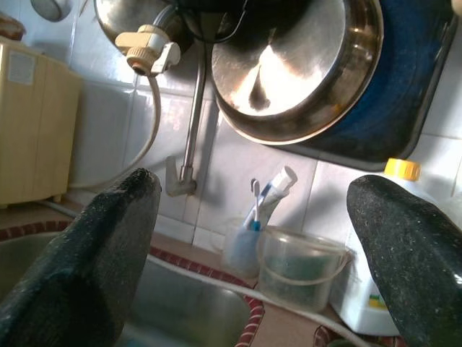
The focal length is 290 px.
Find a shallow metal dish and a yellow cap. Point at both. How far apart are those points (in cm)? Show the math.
Shallow metal dish: pixel (300, 61), depth: about 38.6 cm
Yellow cap: pixel (401, 169), depth: about 36.8 cm
Gap across the image: about 19.0 cm
Depth gap = 38.6 - 36.8 = 1.8 cm
Distance = sqrt(gap across the image^2 + depth gap^2) = sqrt(19.0^2 + 1.8^2) = 19.1 cm
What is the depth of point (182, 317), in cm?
45.2
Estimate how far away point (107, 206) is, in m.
0.07
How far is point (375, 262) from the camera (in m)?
0.08
